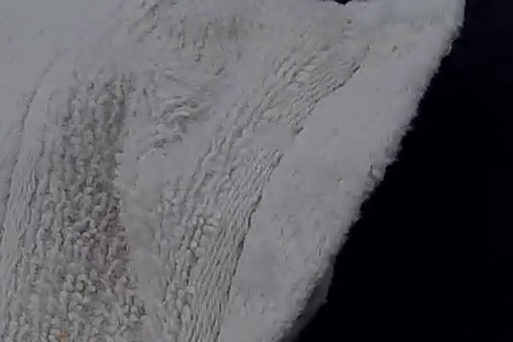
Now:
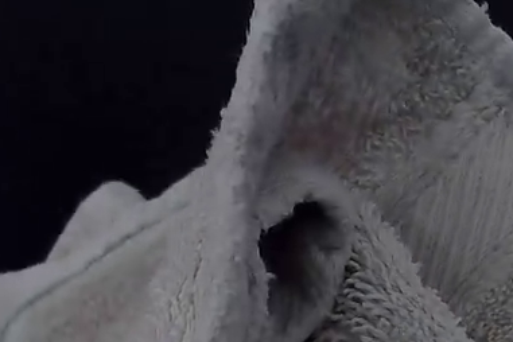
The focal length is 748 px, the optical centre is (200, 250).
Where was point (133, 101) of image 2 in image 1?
out of view
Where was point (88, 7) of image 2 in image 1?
out of view
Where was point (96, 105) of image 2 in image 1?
out of view
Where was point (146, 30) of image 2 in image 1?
out of view
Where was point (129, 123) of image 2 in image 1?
out of view
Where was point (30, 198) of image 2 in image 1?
out of view
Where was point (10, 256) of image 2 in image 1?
out of view
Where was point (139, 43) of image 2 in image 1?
out of view
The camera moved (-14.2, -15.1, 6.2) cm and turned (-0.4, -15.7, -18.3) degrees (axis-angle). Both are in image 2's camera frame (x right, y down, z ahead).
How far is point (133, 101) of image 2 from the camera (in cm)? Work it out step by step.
Same point in image 1: out of view, so can't triangulate
Depth ≈ 29.6 cm
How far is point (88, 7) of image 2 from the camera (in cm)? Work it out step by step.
Same point in image 1: out of view, so can't triangulate
Depth ≈ 33.7 cm
